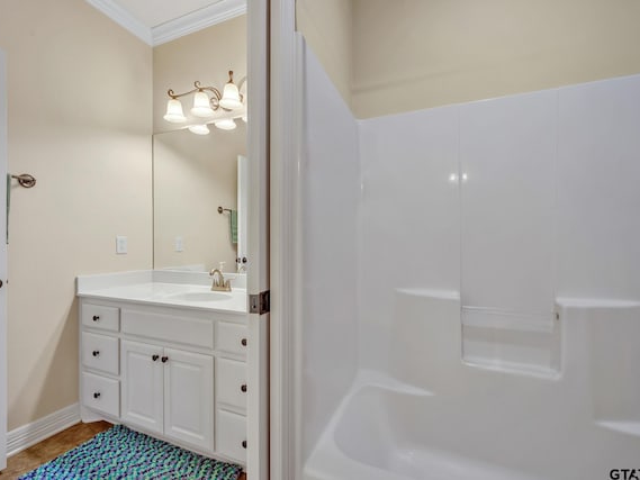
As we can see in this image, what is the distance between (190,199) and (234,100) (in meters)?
0.75

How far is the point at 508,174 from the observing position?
1517mm

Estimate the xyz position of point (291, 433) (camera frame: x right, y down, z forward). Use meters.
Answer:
(-0.09, 0.58, 0.95)

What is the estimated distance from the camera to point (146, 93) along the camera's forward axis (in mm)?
2329

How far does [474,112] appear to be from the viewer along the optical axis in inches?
61.7

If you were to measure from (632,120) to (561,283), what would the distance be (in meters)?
0.73

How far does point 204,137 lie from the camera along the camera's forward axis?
2205 mm

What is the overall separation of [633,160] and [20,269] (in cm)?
294

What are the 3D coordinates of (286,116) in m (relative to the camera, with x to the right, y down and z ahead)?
(-0.10, -0.35, 0.90)

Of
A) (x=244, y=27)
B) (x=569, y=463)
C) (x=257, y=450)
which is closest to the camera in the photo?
(x=257, y=450)

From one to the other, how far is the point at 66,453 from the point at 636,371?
2625 millimetres

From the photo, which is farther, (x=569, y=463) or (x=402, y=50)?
(x=402, y=50)

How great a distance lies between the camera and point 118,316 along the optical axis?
5.69 ft

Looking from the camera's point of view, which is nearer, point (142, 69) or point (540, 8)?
point (540, 8)

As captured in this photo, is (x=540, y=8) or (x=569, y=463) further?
(x=540, y=8)

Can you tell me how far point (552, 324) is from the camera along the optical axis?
1.45 meters

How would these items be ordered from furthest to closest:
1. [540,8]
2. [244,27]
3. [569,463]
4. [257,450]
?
[244,27], [540,8], [569,463], [257,450]

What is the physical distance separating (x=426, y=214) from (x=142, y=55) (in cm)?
231

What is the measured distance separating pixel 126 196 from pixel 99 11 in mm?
1182

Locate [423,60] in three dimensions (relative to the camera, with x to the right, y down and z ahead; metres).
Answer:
(0.56, -0.98, 1.75)

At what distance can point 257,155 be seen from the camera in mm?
872

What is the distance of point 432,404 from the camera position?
1.52 meters

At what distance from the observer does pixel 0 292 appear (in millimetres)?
1395
